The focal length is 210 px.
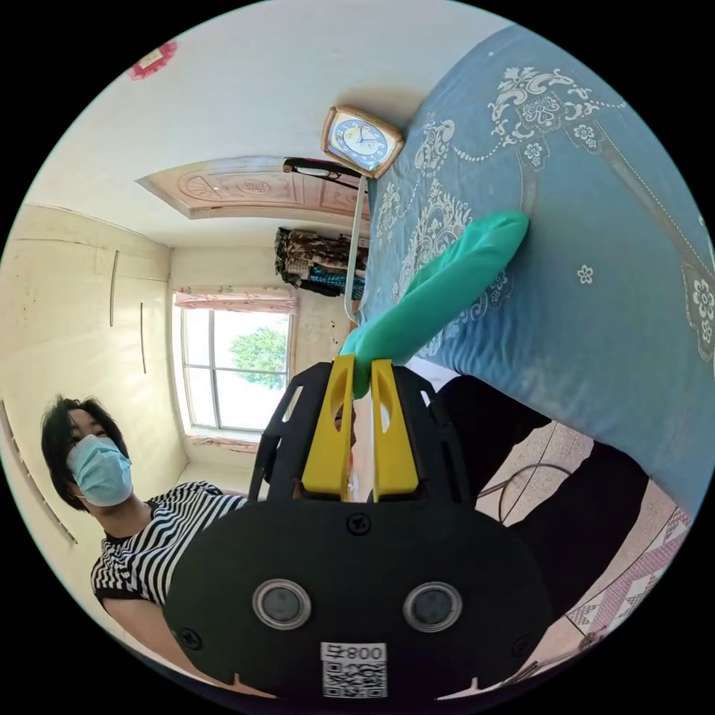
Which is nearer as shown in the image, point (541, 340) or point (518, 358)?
point (541, 340)

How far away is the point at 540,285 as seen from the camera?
19.0 centimetres

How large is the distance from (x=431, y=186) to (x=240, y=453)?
13.535ft

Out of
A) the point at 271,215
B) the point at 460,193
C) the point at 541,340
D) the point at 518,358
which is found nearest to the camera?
the point at 541,340

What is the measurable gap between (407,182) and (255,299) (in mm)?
2674

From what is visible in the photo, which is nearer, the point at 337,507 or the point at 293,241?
the point at 337,507

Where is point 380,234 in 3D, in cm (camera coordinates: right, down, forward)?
(8.6, -55.6, 81.0)

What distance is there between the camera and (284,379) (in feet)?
10.814

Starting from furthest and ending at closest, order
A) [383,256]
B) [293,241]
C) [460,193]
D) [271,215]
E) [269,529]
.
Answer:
[293,241] → [271,215] → [383,256] → [460,193] → [269,529]

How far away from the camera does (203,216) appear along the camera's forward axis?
4.702 feet

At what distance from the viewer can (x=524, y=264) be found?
212mm

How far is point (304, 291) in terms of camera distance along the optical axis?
2.784m

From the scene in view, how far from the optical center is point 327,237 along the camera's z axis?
2050 mm

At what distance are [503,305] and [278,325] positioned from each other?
10.300ft

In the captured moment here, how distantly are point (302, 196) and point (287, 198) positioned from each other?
0.144 m

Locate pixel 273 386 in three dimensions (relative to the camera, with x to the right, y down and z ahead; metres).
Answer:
(-1.456, 0.405, 3.311)

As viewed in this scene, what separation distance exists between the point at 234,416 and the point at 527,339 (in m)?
4.133

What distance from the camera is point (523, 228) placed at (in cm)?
18.8

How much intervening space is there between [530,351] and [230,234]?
2991mm

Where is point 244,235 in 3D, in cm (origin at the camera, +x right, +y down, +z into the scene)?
(-143.6, -157.1, 207.3)

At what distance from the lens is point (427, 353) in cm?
45.5

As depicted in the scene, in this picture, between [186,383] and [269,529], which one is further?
[186,383]

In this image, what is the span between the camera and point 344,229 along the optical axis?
186.8cm
